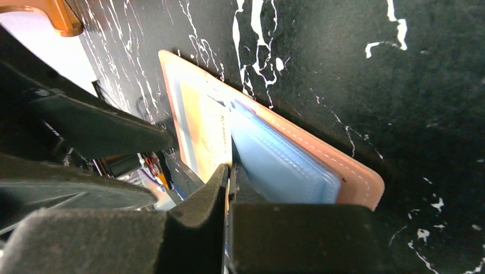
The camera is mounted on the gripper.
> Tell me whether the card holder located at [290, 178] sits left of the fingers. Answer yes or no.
No
